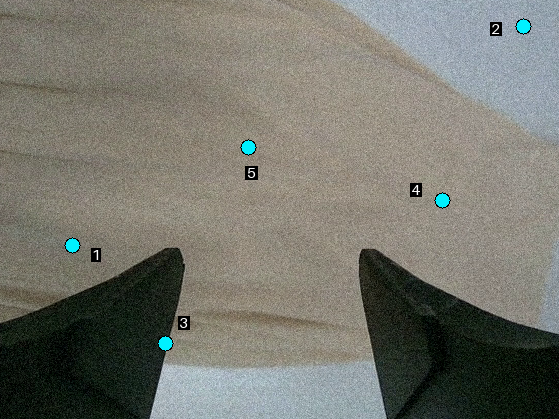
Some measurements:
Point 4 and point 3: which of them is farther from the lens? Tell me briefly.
As for point 4 and point 3, the farther away is point 4.
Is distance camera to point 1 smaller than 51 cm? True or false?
true
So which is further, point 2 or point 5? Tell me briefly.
As for point 2 and point 5, the farther away is point 2.
